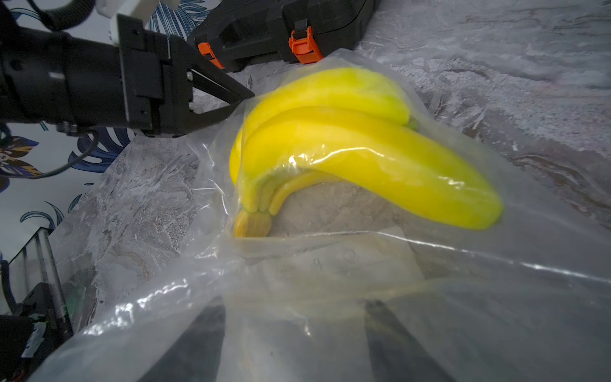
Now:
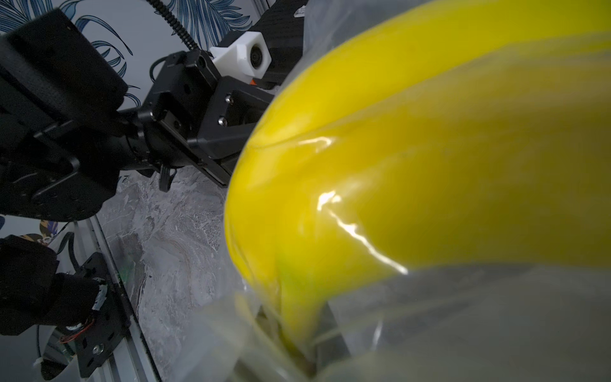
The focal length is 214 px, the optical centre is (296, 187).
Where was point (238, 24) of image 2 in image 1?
[202, 18]
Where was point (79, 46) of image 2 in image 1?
moved
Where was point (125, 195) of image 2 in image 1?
[82, 212]
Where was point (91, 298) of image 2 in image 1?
[21, 341]
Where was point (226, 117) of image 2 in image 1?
moved
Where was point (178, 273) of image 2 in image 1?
[135, 291]
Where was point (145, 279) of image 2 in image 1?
[95, 307]
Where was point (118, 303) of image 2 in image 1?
[59, 343]
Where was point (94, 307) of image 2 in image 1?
[24, 355]
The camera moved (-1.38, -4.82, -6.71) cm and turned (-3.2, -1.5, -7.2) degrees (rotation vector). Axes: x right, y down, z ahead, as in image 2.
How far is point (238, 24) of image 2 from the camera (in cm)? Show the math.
Same point in image 1: (202, 18)
Lens distortion: small, but non-square pixels can throw off triangulation
Depth by eye ≈ 68.1 cm
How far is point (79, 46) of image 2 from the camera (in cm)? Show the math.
Same point in image 1: it moved, so can't triangulate
Depth by eye ≈ 14.9 cm
